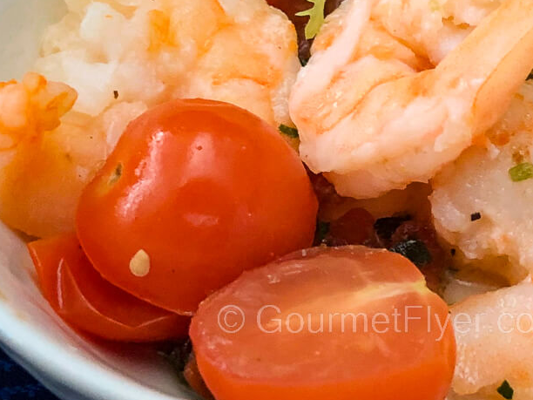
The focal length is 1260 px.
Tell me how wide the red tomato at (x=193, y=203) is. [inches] 1.1 inches.
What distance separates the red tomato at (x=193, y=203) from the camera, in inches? 5.7 inches.
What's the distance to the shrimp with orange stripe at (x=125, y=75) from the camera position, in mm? 166 millimetres.
